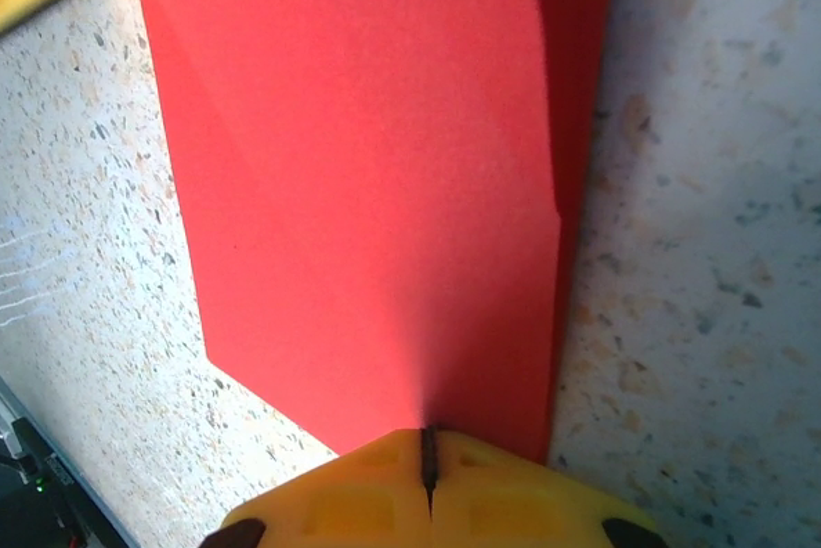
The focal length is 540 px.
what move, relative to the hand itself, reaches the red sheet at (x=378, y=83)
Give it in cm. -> left by 0.7 cm, up by 6.2 cm and forward by 0.3 cm
